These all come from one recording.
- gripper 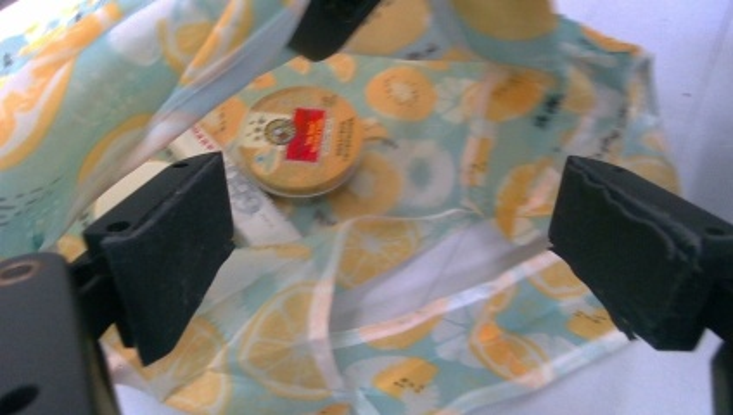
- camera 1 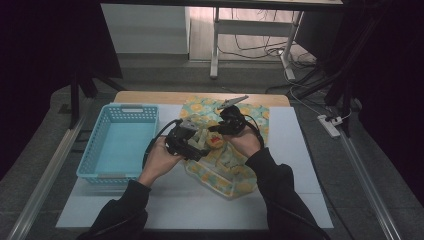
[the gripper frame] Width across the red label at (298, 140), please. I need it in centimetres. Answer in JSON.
{"result_cm": 1.6}
